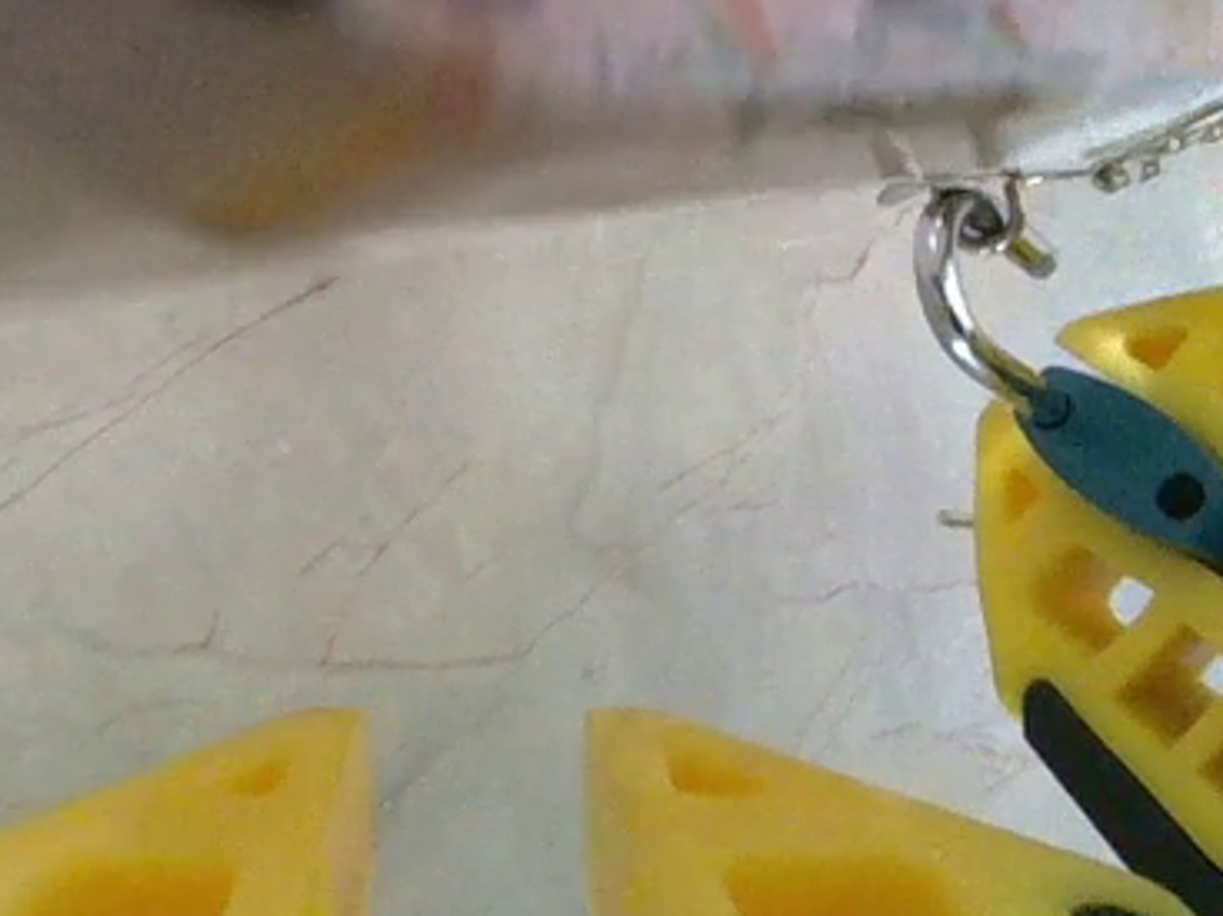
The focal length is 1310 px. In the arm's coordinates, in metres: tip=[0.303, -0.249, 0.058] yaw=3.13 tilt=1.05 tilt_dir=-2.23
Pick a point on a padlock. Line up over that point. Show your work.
Padlock: at (1154, 477)
Spot straight below the gripper: (158, 764)
Gap right in the picture ≈ 0.067 m
Gap up in the picture ≈ 0.026 m
Picture right, in the arm's axes = (cos(yaw), sin(yaw)) = (cos(3.13), sin(3.13)) = (-1.000, 0.012)
Picture up, in the arm's axes = (-sin(yaw), cos(yaw)) = (-0.012, -1.000)
Move = gap right × picture right + gap up × picture up = 0.067 × (-1.000, 0.012) + 0.026 × (-0.012, -1.000) = (-0.067, -0.025) m
Target = tip + move = (0.303, -0.249) + (-0.067, -0.025) = (0.236, -0.274) m
Length of the move = √((-0.067)² + (-0.025)²) = 0.072 m
Already lined up (within 0.02 m)? 0.072 ≥ 0.02, so no
